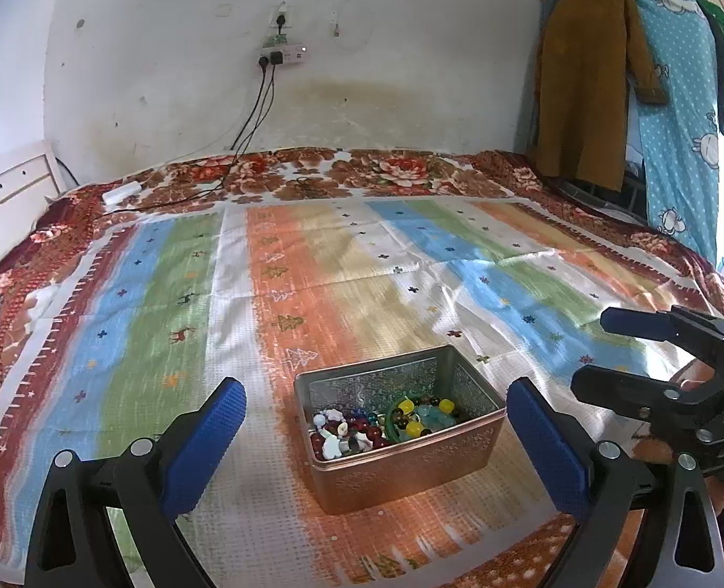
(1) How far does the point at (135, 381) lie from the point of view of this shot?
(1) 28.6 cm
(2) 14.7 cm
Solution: (1)
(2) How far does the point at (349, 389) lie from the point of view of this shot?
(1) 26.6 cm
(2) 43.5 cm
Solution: (1)
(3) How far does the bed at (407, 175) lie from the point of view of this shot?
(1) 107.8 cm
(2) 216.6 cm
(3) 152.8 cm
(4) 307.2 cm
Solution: (1)
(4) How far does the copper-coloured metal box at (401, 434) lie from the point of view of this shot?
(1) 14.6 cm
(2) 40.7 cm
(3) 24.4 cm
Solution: (3)
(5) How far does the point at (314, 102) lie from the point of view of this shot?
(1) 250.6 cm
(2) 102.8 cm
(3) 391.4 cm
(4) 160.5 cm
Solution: (2)
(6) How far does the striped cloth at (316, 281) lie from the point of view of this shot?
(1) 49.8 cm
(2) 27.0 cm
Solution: (1)
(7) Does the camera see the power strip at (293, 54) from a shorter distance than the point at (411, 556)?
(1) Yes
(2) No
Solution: (2)
